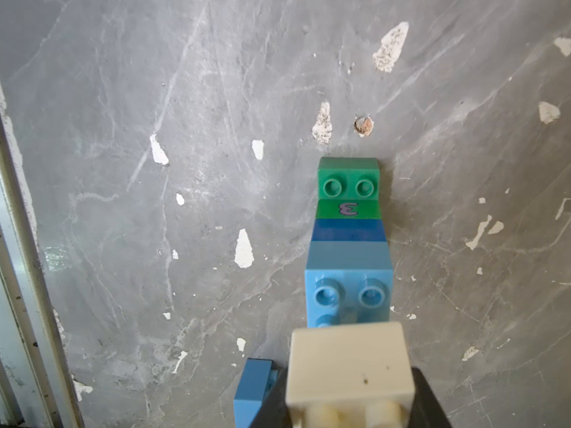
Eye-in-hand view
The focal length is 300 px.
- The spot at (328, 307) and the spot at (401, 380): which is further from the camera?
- the spot at (328, 307)
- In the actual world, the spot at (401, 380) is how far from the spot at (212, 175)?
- about 5.7 in
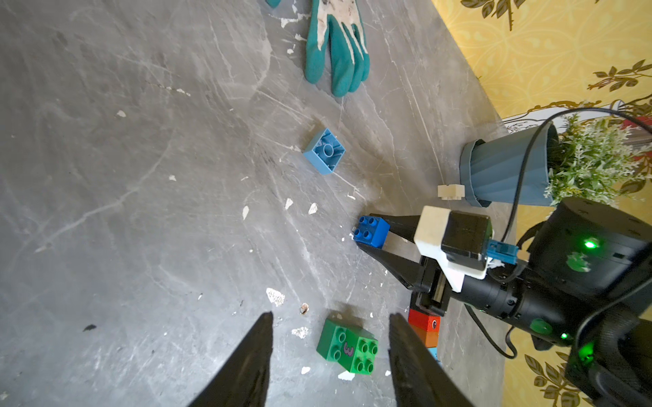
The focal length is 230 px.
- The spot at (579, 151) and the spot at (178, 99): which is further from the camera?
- the spot at (579, 151)
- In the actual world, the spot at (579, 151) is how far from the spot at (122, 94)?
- about 21.4 in
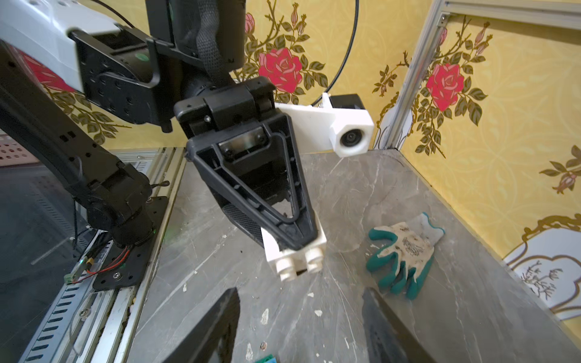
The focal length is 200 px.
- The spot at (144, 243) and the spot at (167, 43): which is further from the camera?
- the spot at (144, 243)
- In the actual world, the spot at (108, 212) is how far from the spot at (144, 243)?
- about 4.0 in
